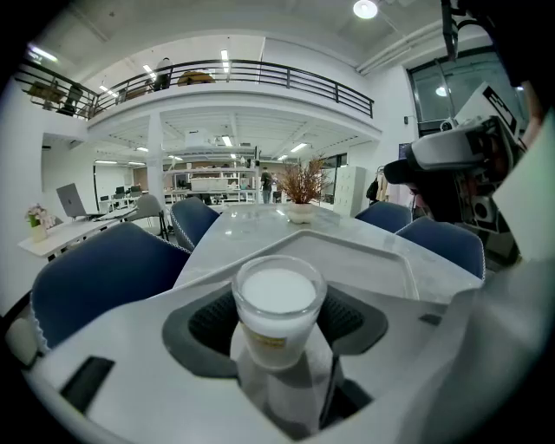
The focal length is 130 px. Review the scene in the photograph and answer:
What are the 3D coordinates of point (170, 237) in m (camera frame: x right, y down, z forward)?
(-1.905, 0.318, 1.964)

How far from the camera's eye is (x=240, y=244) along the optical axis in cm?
33.4

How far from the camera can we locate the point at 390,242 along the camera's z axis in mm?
348

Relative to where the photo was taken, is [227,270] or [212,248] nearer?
[227,270]

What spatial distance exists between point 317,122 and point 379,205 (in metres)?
2.69

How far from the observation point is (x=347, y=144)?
12.712 feet

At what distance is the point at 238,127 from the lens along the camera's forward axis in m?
3.26

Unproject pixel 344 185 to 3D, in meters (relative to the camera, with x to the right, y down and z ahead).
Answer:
(2.165, -1.098, 3.834)

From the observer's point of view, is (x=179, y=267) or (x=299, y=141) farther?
(x=299, y=141)

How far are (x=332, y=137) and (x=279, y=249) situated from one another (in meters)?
4.86

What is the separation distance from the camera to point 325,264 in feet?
0.77

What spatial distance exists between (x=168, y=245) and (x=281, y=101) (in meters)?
2.93

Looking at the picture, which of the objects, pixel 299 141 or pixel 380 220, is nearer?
pixel 380 220

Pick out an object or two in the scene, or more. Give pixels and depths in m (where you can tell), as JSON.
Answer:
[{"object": "dish", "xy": [381, 261], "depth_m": 0.228}, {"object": "cup", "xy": [277, 312]}]

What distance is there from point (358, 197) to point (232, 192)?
139.85 inches

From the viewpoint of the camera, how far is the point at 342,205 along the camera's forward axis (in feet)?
13.16

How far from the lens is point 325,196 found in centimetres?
526.9

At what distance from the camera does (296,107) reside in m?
2.11
